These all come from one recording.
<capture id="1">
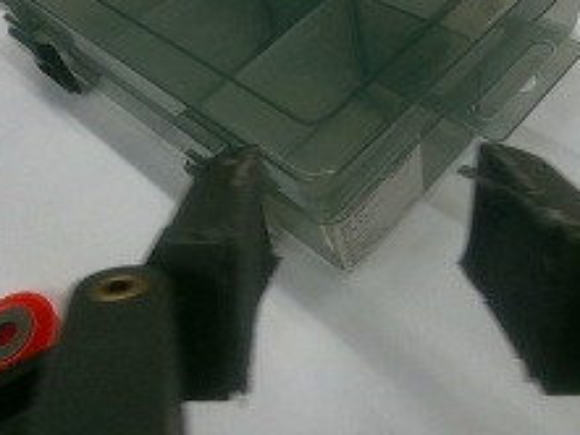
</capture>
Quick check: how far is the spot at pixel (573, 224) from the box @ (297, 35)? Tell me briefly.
Somewhere around 114 millimeters.

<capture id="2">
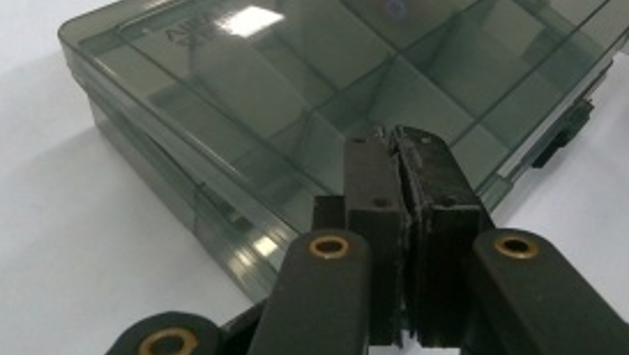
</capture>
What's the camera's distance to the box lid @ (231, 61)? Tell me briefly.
Depth: 182 millimeters.

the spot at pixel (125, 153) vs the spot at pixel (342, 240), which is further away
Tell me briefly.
The spot at pixel (125, 153) is the more distant one.

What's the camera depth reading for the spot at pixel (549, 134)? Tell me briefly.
The spot at pixel (549, 134) sits about 196 millimeters away.

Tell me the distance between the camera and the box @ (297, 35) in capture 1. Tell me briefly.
Close to 168 millimeters.

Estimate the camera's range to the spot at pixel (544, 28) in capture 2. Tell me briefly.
I'd estimate 226 millimeters.

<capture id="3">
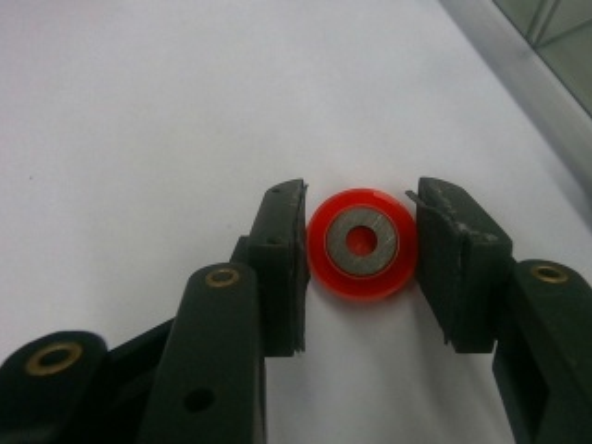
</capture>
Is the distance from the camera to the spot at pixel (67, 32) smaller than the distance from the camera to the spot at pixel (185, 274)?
Nope.

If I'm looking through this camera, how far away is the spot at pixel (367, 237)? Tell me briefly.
About 90 millimeters.

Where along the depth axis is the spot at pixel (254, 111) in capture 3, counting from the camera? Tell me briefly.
Maybe 131 millimeters.

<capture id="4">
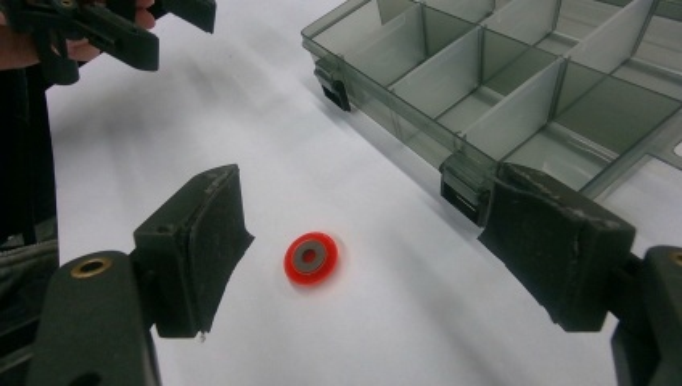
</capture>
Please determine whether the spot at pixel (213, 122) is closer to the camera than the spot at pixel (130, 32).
Nope.

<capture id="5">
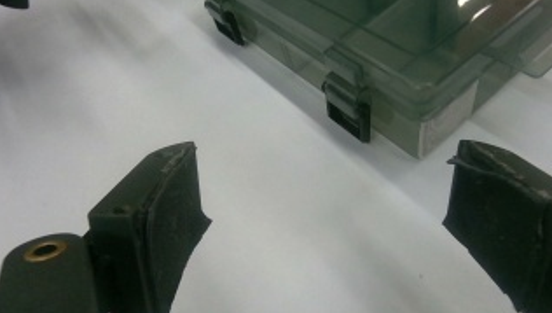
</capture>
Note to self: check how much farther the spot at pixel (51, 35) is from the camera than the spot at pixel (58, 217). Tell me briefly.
Around 124 millimeters, I think.

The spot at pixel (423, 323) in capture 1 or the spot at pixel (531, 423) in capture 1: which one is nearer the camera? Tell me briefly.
It's the spot at pixel (531, 423) in capture 1.

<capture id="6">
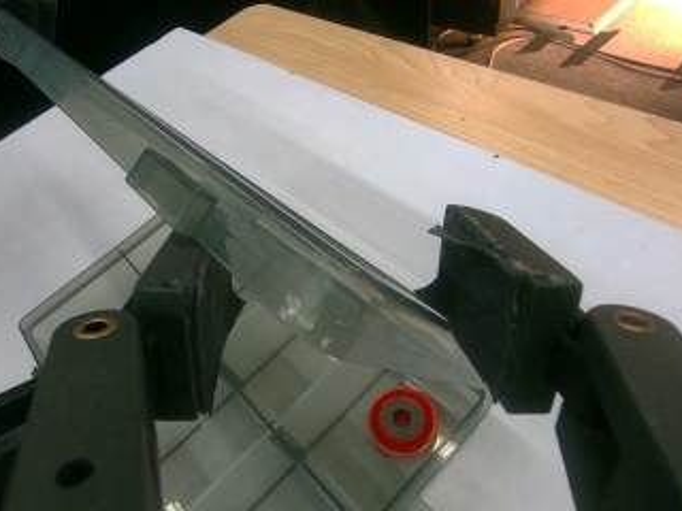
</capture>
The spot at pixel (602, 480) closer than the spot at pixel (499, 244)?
Yep.

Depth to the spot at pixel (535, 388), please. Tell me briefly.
Maybe 82 millimeters.

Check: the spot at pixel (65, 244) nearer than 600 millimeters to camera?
Yep.

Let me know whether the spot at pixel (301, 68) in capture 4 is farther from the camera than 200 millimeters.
Yep.

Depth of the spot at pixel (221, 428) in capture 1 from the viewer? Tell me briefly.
Looks like 152 millimeters.

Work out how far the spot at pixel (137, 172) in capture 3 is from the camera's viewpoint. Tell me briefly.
It's 133 millimeters away.

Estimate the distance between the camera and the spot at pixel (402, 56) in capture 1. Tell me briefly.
It's about 144 millimeters away.

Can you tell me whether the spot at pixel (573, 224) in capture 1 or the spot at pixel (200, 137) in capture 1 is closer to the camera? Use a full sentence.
It looks like the spot at pixel (573, 224) in capture 1 is nearer.

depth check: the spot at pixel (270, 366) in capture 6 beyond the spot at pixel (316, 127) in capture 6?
Nope.

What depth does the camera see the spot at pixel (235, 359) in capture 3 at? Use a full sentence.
The spot at pixel (235, 359) in capture 3 sits about 54 millimeters away.

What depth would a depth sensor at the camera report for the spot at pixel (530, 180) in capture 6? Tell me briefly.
Roughly 279 millimeters.

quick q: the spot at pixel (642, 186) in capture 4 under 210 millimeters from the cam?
Yep.

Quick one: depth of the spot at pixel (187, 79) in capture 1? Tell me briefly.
Somewhere near 157 millimeters.

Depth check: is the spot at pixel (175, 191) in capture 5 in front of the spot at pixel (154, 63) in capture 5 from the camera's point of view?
Yep.

